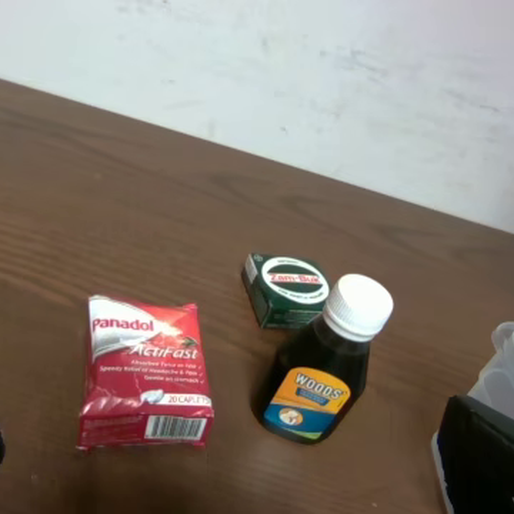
- After a top-bottom mirror of this image, would the red Panadol pack sit in the left or right half?
= left
- If the photo were rotated 360 degrees, which side would the red Panadol pack end up on, left or right?
= left
